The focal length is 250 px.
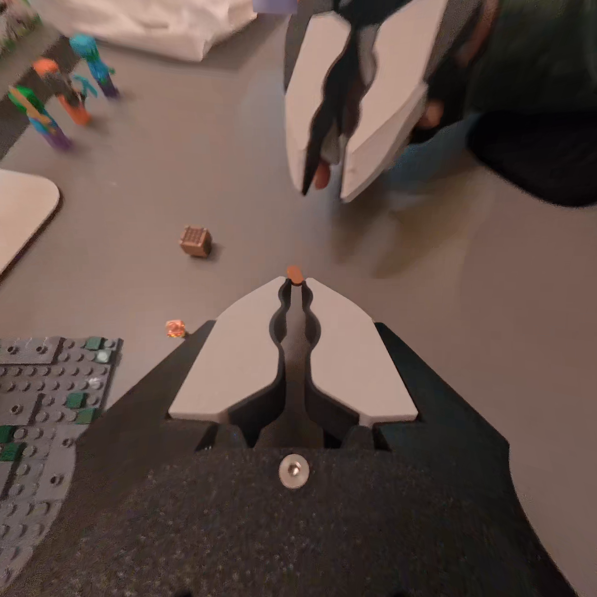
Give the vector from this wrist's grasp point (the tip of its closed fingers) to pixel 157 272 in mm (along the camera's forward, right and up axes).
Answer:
(36, -100, 10)

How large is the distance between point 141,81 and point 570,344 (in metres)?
0.455

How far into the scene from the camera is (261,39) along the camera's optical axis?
319 mm

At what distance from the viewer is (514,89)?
20.9 cm

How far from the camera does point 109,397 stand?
14.5cm

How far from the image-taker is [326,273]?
18.3 centimetres

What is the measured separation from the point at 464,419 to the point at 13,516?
0.200 meters

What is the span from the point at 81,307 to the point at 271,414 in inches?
6.65

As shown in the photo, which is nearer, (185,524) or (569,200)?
(185,524)

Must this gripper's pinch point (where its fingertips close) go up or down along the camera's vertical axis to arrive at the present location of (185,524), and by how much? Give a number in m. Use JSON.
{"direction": "down", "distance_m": 0.047}

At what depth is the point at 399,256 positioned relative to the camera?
0.190m

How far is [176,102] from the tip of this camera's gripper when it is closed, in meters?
0.261

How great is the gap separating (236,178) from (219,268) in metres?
0.092

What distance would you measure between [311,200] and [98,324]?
180 mm

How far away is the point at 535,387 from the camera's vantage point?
153 millimetres

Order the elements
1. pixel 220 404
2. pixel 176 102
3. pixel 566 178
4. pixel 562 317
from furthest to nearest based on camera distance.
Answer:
1. pixel 176 102
2. pixel 566 178
3. pixel 562 317
4. pixel 220 404

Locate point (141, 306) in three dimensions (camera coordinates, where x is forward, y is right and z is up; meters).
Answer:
(0.169, -0.106, -0.005)

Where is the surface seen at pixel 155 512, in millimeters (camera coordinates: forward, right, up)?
(43, -25, -37)

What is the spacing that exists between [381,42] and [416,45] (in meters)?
0.016

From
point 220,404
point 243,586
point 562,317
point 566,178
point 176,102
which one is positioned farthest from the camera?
point 176,102

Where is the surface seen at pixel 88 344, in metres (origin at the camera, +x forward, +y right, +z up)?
(0.151, -0.127, -0.028)

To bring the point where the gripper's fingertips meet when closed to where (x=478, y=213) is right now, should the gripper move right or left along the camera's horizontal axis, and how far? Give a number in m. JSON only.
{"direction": "right", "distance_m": 0.151}

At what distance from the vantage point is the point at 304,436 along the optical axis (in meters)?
0.140

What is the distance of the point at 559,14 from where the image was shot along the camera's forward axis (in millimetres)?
175

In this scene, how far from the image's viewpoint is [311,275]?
0.182 meters

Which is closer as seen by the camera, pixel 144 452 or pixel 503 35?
pixel 144 452

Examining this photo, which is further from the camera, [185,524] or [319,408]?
[319,408]
